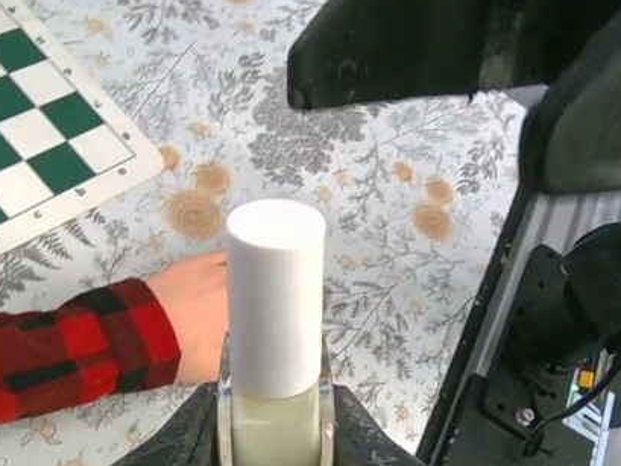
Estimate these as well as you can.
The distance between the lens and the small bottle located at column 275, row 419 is 113mm.
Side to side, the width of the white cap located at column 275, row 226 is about 15mm.
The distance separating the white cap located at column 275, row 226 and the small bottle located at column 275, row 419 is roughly 34mm.
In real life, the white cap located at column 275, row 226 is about 33mm long.
